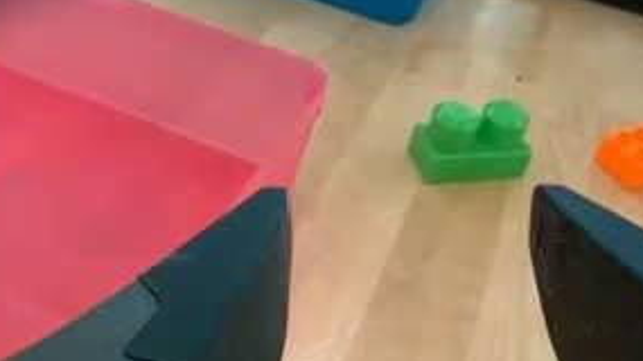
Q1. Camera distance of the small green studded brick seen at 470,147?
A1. 0.410 m

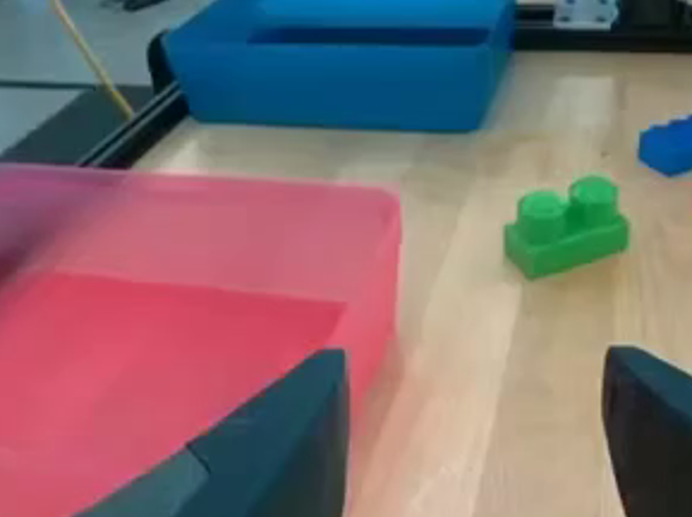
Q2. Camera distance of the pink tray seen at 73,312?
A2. 0.432 m

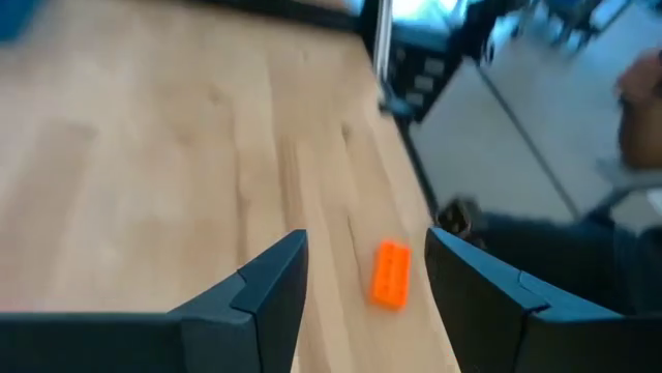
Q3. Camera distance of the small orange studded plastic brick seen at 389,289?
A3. 0.324 m

